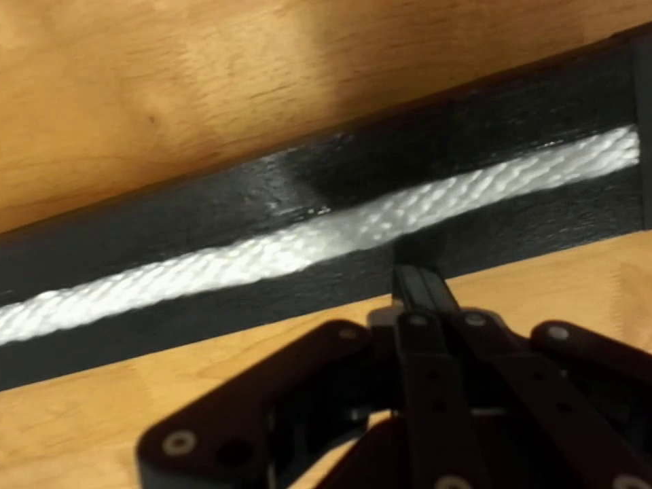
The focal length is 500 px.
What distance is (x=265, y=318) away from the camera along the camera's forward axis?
8.03 inches

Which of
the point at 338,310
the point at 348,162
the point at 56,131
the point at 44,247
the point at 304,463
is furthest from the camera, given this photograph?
the point at 338,310

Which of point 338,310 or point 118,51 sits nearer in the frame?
point 118,51

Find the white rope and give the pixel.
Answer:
(272, 257)

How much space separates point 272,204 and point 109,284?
75 mm

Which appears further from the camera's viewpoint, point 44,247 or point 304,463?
point 44,247

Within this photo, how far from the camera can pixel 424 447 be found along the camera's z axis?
7.5 centimetres

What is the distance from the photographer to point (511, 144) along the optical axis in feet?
0.548

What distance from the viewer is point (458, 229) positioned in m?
0.181

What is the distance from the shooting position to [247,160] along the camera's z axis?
0.581 feet

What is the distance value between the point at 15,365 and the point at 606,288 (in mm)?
286

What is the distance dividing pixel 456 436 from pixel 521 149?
0.388ft

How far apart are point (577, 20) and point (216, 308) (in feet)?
0.605

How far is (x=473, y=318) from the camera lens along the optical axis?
12.8 cm

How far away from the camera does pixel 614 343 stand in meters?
0.116

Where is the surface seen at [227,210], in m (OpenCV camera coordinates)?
(-0.036, -0.012, 0.184)

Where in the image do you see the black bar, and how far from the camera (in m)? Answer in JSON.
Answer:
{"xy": [328, 179], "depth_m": 0.177}

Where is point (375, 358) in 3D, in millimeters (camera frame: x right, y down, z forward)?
(12, 28, 121)

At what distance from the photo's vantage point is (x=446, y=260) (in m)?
0.188
